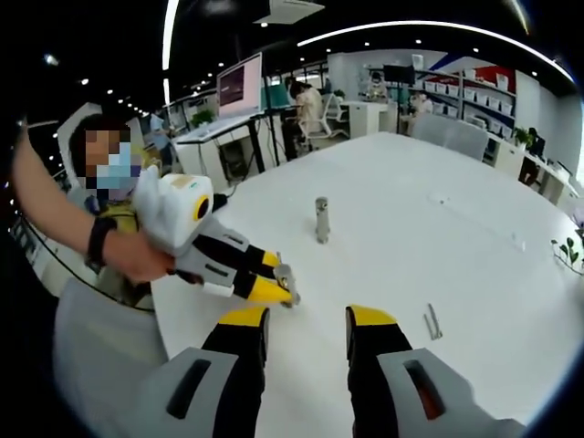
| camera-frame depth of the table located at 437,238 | 28.6 cm |
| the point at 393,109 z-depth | 309.6 cm |
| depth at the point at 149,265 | 15.9 cm |
